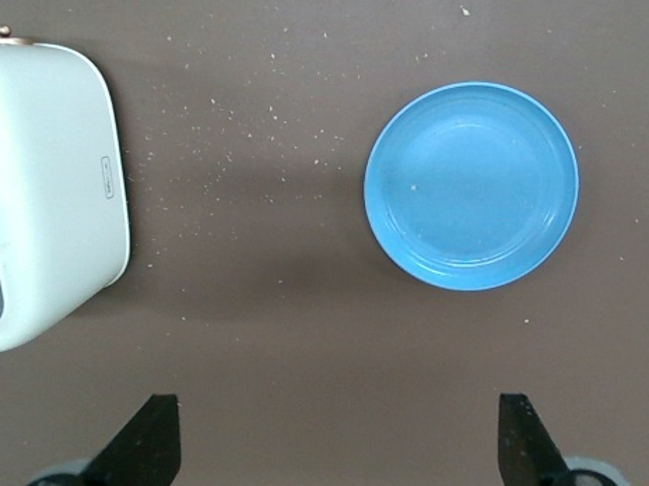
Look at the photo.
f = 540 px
For the fingers to line up with the blue plate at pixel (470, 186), the hand should shift 10.1 cm right.
For the tool tip to get to the white toaster, move it 22.7 cm left, 4.6 cm up and 23.2 cm forward.
As shown by the wrist cam, the gripper reaches the blue plate in aim by moving up.
In camera coordinates, the blue plate has a depth of 51.9 cm.
